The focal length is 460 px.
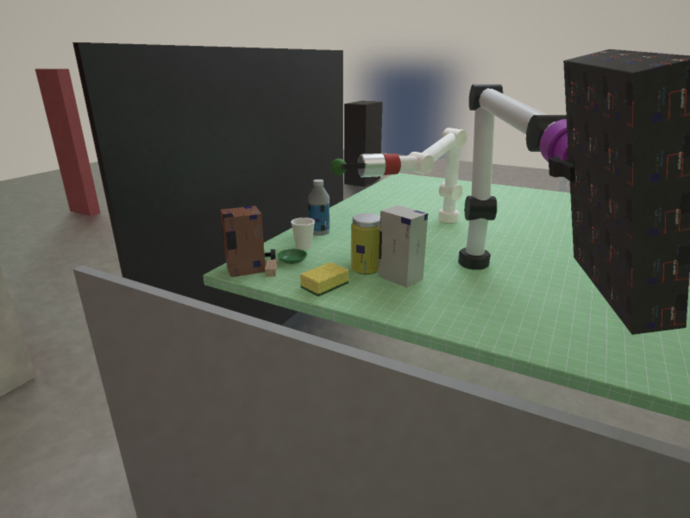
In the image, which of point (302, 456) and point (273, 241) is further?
point (273, 241)

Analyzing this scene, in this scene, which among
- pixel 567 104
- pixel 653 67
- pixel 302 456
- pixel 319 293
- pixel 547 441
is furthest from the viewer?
pixel 319 293

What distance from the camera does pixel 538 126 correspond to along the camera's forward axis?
2.529 feet

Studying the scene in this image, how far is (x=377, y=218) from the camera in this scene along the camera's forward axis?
113.3 centimetres

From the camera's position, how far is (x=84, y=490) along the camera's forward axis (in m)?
1.294

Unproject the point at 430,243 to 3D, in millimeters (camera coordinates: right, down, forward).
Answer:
(253, -45, 1360)

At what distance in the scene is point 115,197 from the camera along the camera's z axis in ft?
4.027

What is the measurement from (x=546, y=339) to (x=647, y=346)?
0.604 feet

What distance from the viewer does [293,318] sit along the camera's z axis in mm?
2154

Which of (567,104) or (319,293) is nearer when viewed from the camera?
(567,104)

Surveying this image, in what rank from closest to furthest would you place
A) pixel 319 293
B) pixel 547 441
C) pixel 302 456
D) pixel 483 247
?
pixel 547 441 < pixel 302 456 < pixel 319 293 < pixel 483 247

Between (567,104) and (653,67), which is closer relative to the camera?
(653,67)

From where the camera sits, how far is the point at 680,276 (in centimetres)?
47.1

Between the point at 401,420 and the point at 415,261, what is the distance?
53.1 centimetres

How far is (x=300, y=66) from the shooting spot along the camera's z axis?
1855 mm

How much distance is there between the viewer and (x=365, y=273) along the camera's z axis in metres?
1.159

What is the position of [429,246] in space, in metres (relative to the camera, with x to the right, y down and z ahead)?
(0.247, -0.036, 1.342)

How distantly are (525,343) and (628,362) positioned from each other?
0.174 m

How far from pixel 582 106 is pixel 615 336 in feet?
1.848

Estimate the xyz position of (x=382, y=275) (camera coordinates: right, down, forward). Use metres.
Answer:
(0.093, 0.042, 1.147)

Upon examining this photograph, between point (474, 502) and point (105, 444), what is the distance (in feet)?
4.200

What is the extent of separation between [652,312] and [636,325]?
0.070 ft

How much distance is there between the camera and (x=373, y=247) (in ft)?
3.724
